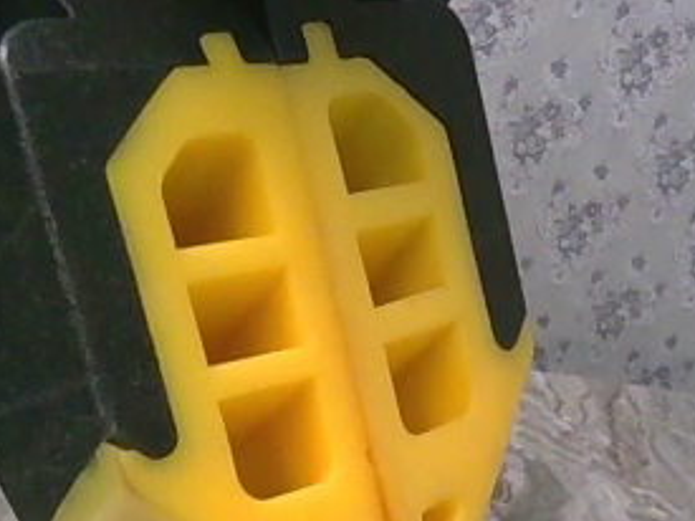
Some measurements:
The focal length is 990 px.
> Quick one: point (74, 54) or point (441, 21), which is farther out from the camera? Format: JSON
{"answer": "point (441, 21)"}
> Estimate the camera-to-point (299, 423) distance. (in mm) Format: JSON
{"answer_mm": 97}
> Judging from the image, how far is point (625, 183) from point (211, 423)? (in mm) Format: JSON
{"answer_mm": 683}
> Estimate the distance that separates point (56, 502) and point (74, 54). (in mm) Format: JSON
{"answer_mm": 42}
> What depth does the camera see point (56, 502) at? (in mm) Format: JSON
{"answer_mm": 98}
